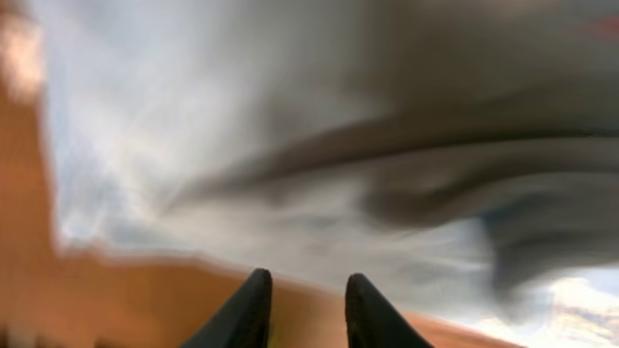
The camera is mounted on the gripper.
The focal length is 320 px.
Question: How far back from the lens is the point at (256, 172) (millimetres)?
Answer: 127 mm

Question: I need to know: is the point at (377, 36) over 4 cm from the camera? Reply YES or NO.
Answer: YES

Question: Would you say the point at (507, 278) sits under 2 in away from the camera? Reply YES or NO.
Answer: NO

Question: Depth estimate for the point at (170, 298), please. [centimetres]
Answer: 19.7 cm

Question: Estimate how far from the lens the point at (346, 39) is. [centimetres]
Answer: 9.3 cm

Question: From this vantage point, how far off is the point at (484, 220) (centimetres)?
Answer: 11.0 cm

